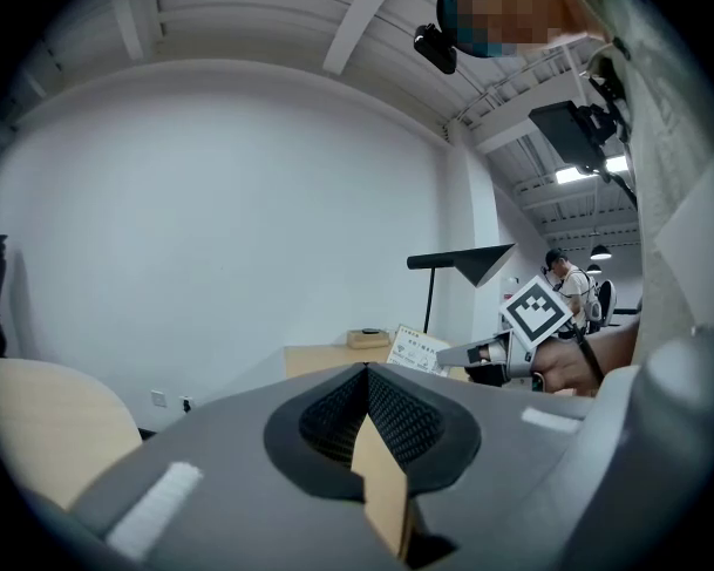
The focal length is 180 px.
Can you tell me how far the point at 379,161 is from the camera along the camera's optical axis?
1103 millimetres

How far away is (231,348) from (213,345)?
0.306 ft

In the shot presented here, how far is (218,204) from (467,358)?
3.660 feet

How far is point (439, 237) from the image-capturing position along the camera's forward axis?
138.9 centimetres

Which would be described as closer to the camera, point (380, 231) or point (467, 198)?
point (380, 231)

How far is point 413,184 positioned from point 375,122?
23.11 inches

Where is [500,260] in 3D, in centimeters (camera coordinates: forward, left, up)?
(35.0, -34.1, 5.7)

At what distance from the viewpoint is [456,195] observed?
4.531ft

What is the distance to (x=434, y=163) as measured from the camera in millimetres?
1363

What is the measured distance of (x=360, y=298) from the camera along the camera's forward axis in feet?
3.56

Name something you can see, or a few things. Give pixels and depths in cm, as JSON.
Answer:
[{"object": "card stand", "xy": [416, 348], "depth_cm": 29.3}]

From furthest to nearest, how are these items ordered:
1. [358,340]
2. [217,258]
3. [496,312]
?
[496,312] > [358,340] > [217,258]

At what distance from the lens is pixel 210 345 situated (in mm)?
727

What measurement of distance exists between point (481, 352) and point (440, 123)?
2.29 meters

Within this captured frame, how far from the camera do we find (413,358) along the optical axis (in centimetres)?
29.0

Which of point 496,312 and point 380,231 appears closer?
point 380,231

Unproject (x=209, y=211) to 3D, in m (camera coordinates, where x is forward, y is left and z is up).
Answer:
(0.700, 0.745, 0.367)

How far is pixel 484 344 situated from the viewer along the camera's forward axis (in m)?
0.20
